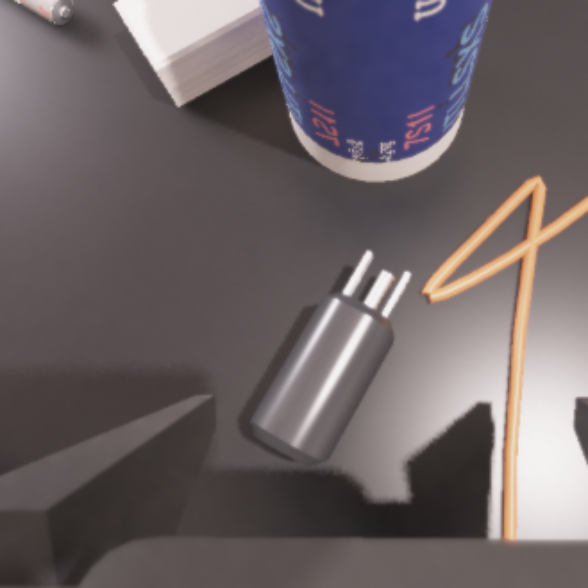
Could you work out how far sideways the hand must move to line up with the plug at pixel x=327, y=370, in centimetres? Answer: Close to 1.8 centimetres to the left.
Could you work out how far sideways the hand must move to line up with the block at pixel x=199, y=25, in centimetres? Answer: Close to 6.1 centimetres to the left.
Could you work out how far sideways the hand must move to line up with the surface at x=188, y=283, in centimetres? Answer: Close to 6.7 centimetres to the left.
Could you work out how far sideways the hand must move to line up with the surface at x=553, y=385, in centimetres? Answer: Close to 5.0 centimetres to the right.
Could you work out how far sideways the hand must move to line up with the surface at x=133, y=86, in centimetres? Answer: Close to 9.1 centimetres to the left.
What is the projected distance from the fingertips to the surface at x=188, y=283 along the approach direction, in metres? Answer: Still 0.064 metres.
